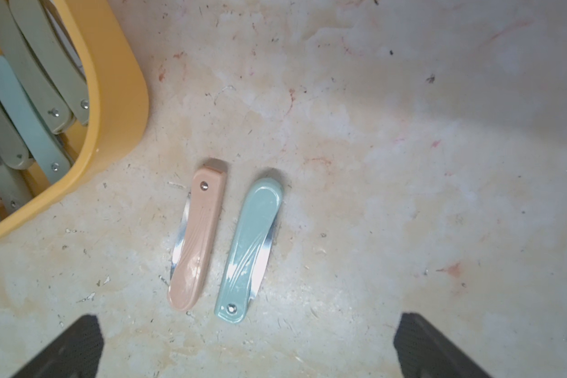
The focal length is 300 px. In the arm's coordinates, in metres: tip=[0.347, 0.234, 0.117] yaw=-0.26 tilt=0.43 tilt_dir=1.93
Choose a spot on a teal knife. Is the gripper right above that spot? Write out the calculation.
Teal knife: at (256, 227)
Where the gripper would land: (296, 211)
Gap right in the picture ≈ -0.024 m
Gap up in the picture ≈ -0.010 m
Picture right, in the arm's axes = (cos(yaw), sin(yaw)) = (cos(-0.26), sin(-0.26)) = (0.966, -0.257)
Picture up, in the arm's axes = (-sin(yaw), cos(yaw)) = (0.257, 0.966)
Move = gap right × picture right + gap up × picture up = -0.024 × (0.966, -0.257) + (-0.010) × (0.257, 0.966) = (-0.026, -0.003) m
Goal = tip + move = (0.347, 0.234) + (-0.026, -0.003) = (0.321, 0.231) m
Length of the move = √((-0.026)² + (-0.003)²) = 0.026 m
Lined up (within 0.02 m)? 0.026 ≥ 0.02, so no
